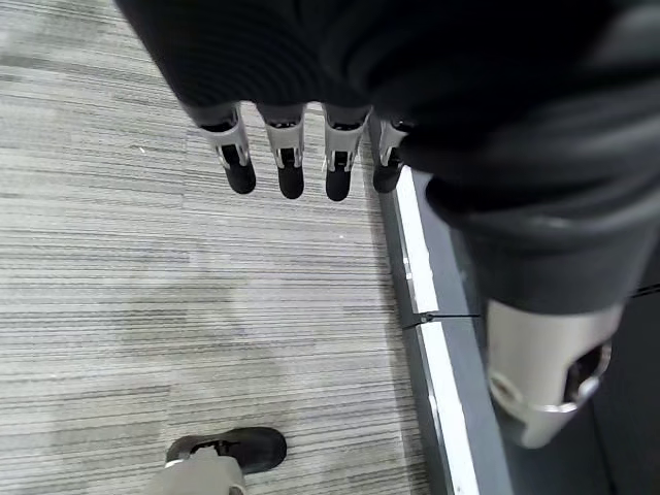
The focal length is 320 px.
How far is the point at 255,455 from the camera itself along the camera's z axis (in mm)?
525

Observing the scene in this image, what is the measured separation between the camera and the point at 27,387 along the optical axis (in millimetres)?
489

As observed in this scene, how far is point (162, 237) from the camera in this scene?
634 mm

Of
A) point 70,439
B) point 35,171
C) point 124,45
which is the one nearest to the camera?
point 70,439

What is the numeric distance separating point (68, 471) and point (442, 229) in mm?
742

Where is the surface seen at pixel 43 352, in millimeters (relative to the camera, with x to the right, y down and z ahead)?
(-464, 136, 512)

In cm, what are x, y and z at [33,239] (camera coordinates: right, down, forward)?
(-52.9, -4.6, 56.4)

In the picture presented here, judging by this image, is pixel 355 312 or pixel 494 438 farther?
pixel 355 312

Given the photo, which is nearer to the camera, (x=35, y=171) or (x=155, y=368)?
(x=155, y=368)

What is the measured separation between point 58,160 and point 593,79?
2.747ft

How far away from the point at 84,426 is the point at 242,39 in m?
0.635

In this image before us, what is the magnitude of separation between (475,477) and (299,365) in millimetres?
340

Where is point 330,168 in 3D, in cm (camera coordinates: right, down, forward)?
(-0.3, -5.0, 16.7)

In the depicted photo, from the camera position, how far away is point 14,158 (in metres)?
0.601

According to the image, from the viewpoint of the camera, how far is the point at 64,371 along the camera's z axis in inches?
20.12

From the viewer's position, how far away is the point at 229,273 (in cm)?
64.9

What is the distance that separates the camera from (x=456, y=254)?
2.132 feet

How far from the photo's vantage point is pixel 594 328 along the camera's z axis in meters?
0.056

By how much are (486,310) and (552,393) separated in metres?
0.020

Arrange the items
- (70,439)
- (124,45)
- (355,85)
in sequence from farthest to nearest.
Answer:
1. (124,45)
2. (70,439)
3. (355,85)

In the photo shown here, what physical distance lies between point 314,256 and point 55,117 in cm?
59.5

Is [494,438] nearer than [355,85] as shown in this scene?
No

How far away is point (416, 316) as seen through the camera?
60.8 centimetres
